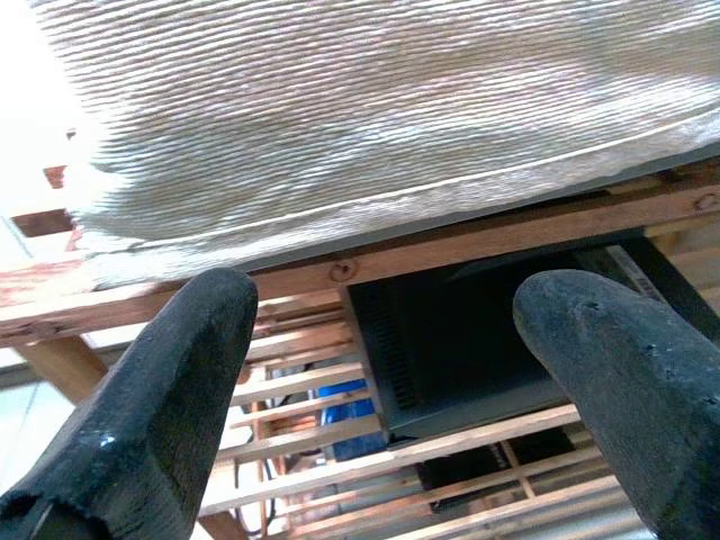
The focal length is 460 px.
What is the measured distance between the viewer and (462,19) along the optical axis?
145 millimetres

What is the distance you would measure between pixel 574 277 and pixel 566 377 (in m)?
0.02

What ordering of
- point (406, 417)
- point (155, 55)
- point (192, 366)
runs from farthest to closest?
point (406, 417) > point (155, 55) > point (192, 366)

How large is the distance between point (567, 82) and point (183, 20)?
0.13 m

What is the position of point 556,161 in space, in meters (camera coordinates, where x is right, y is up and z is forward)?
(0.082, 0.040, 0.185)

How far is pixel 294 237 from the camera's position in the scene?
0.597 ft

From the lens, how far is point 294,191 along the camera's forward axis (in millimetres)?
174

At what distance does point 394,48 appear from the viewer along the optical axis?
148 mm

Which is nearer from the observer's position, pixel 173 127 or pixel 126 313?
pixel 173 127

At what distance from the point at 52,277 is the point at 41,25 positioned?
0.12 m

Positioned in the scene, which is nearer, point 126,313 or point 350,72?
point 350,72

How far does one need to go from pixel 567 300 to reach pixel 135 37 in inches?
5.22

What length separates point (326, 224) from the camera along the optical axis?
0.18 meters

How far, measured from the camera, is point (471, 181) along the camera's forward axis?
0.18 metres

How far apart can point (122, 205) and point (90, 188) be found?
0.036 ft

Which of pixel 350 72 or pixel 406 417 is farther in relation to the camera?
pixel 406 417

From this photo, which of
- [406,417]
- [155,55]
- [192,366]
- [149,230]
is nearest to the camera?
[192,366]

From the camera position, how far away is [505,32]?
150 mm

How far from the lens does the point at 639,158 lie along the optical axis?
0.19 m

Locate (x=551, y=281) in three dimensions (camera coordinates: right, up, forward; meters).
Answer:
(0.040, -0.005, 0.091)

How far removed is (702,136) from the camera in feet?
0.63

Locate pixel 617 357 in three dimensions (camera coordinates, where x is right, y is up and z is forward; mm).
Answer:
(41, -16, 70)
